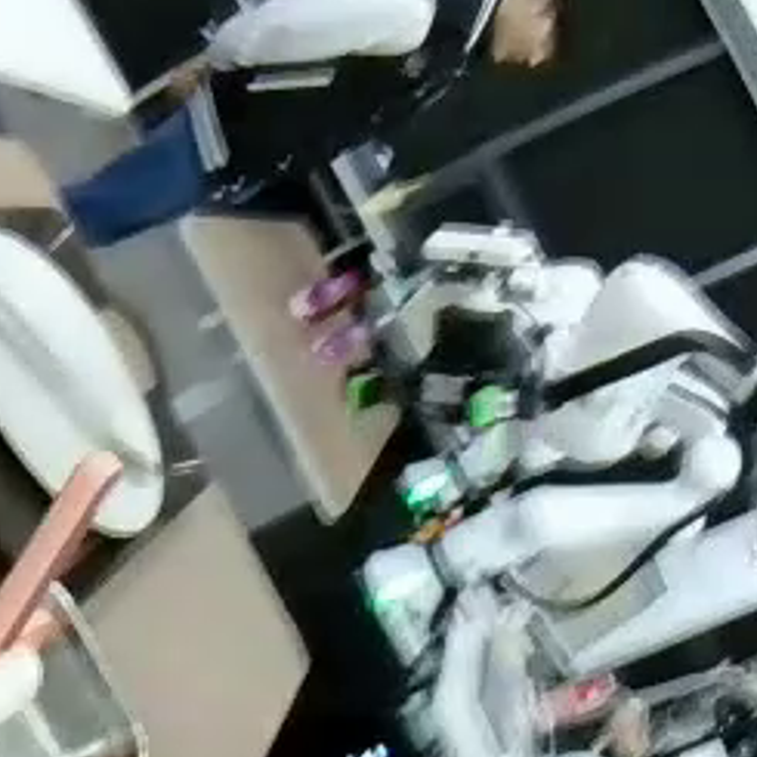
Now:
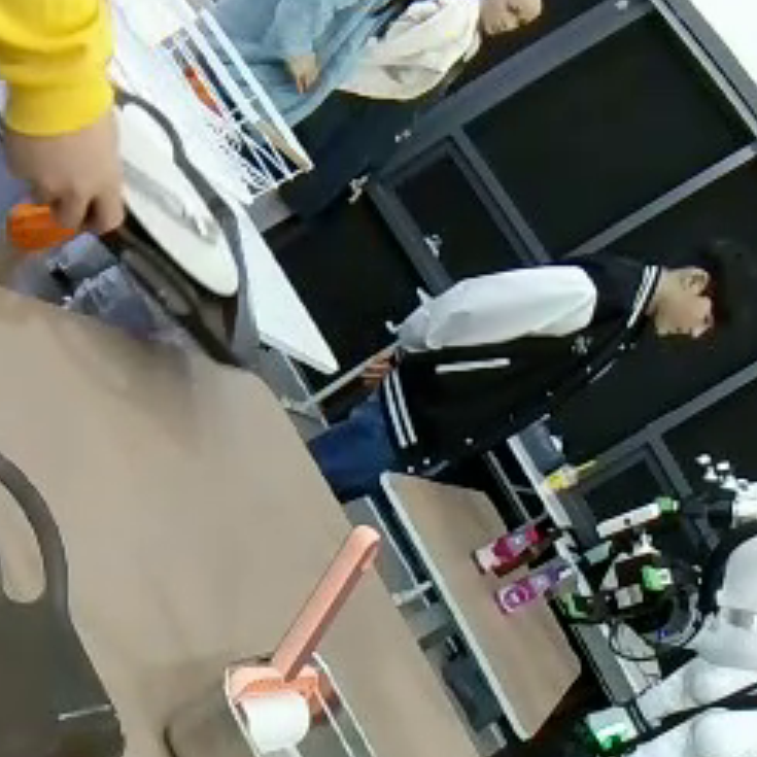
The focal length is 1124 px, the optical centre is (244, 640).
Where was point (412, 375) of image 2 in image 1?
[223, 90]
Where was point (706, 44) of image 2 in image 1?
out of view
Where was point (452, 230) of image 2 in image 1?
out of view
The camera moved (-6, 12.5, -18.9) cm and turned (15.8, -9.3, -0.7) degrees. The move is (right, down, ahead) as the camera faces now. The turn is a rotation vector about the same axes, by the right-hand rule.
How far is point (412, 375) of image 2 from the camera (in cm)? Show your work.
Same point in image 1: (223, 90)
Lens distortion: too large to triangulate
Depth by eye ~ 276.9 cm
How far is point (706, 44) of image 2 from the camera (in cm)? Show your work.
Same point in image 1: out of view, so can't triangulate
Depth by eye ~ 360.9 cm
